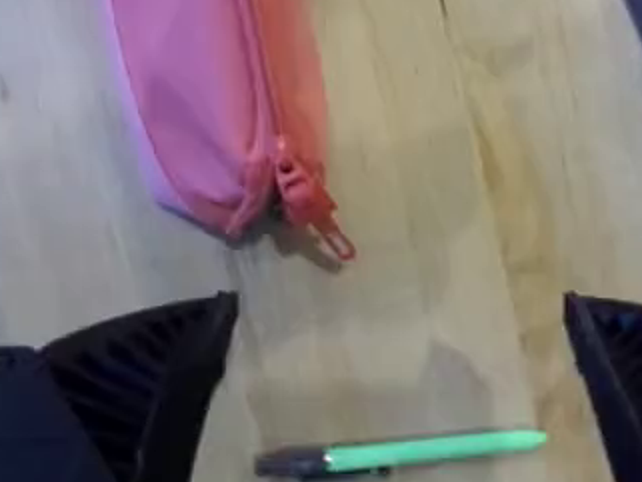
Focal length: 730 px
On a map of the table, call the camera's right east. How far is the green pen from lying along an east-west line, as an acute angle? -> 1 degree
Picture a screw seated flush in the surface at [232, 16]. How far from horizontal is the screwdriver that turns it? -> 80 degrees
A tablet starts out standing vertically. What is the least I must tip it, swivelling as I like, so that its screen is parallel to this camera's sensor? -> 78 degrees
